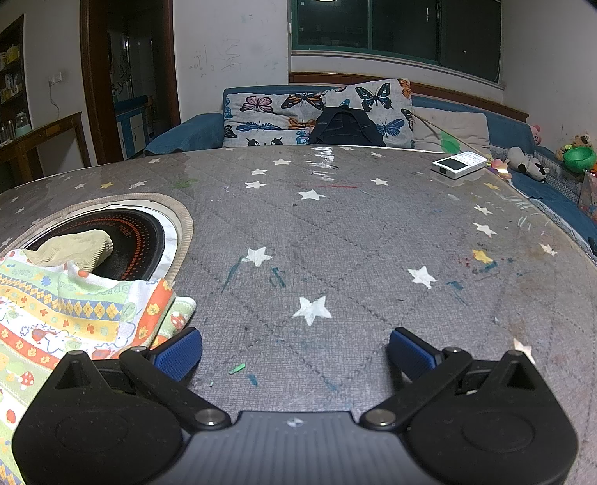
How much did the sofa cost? I can't tell its price from a photo.
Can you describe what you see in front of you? My gripper is open over a grey star-patterned surface with a round black cooktop and a colorful cloth on the left, and a blue sofa with butterfly-print cushions is in the background.
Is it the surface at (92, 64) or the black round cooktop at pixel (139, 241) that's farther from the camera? the surface at (92, 64)
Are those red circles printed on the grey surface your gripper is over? No, they're mostly white stars.
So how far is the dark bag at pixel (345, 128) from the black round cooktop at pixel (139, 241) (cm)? approx. 139.8 cm
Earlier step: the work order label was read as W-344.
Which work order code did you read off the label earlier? The work order code I read was W-344.
